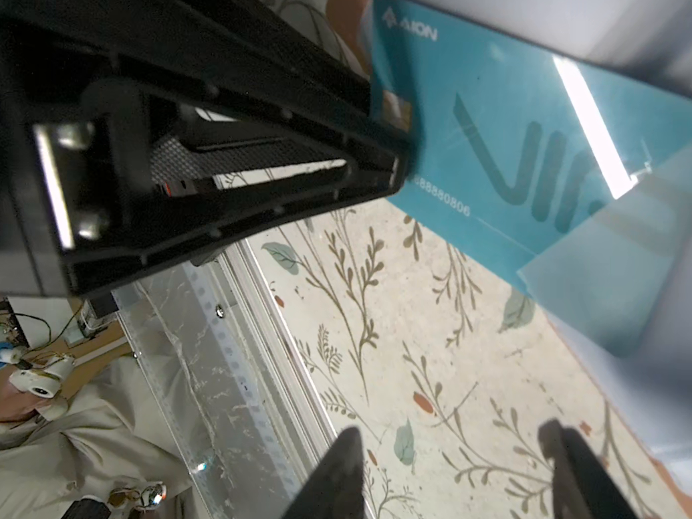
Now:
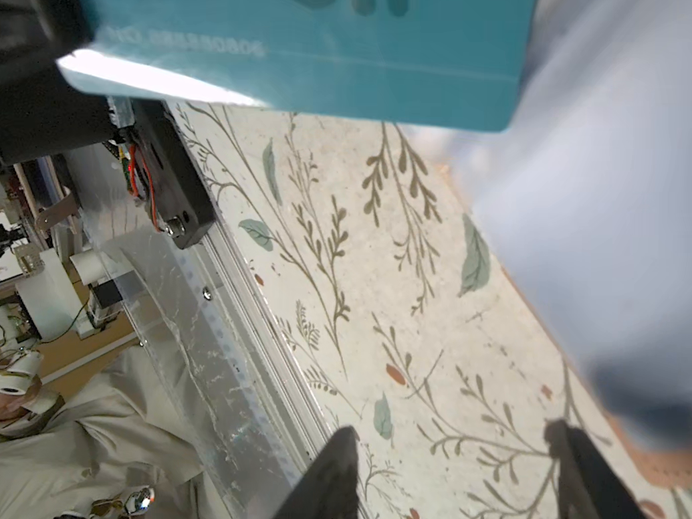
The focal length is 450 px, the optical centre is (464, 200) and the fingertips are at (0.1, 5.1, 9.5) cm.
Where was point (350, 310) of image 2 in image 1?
[378, 337]
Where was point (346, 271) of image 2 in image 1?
[377, 300]
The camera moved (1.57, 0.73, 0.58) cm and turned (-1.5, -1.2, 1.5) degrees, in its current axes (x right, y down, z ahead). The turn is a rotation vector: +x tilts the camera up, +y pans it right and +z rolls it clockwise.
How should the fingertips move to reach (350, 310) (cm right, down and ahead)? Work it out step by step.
Same point in image 1: (378, 337)
Lens distortion: small
Without the rotation = (378, 337) rotated by (1.5, 1.2, -1.5) degrees = (392, 326)
Disparity in x = 392 − 350 = 42 px
Pixels from centre = 392 − 464 = -72 px
Depth = (focal length × move right − pixels from centre × move ahead) / disparity = (450 × 1.57 − (-72) × 0.58) / 42 = (706.5 − (-41.76)) / 42 = 748.26 / 42 = 17.8 cm
Right of the camera ≈ -4.5 cm
Down from the camera ≈ 4.1 cm
Offset = (right, down, depth) − fingertips = (-4.5, 4.1, 17.8) − (0.1, 5.1, 9.5) = (-4.6, -1.0, 8.3) cm
Would the fingertips close on that exact spot? no
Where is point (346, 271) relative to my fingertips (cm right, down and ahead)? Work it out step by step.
Same point in image 1: (377, 300)
Lens distortion: small
Without the rotation = (377, 300) rotated by (1.5, 1.2, -1.5) degrees = (390, 289)
Disparity in x = 390 − 346 = 44 px
Pixels from centre = 390 − 464 = -74 px
Depth = (focal length × move right − pixels from centre × move ahead) / disparity = (450 × 1.57 − (-74) × 0.58) / 44 = (706.5 − (-42.92)) / 44 = 749.42 / 44 = 17.0 cm
Right of the camera ≈ -4.5 cm
Down from the camera ≈ 2.5 cm
Offset = (right, down, depth) − fingertips = (-4.5, 2.5, 17.0) − (0.1, 5.1, 9.5) = (-4.6, -2.6, 7.5) cm
Would the fingertips close on that exact spot? no
